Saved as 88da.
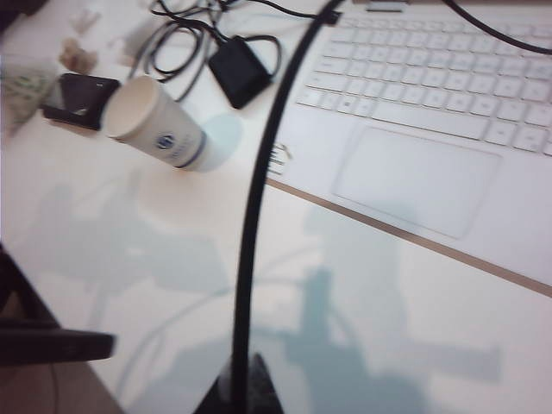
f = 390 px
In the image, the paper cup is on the left.
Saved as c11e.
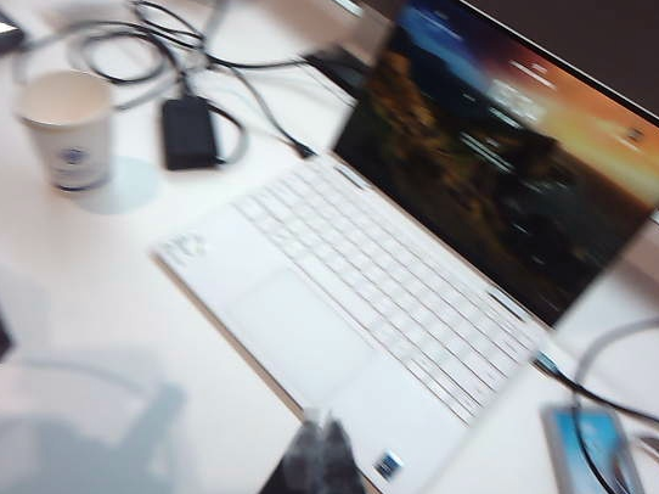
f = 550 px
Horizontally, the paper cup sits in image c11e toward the left.
